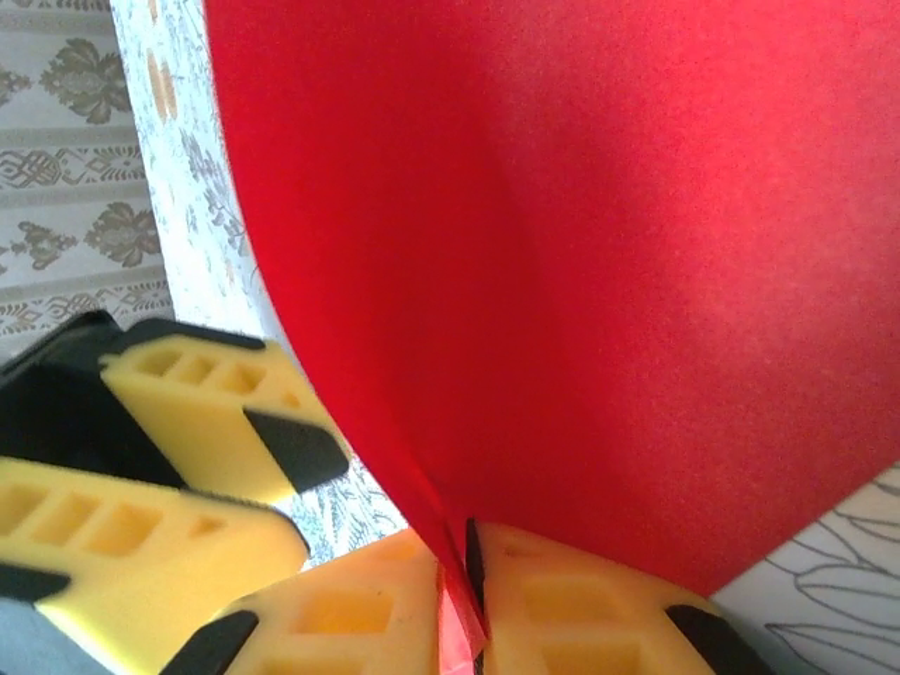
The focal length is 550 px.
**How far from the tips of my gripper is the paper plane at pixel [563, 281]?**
Around 5.0 cm, I'd say.

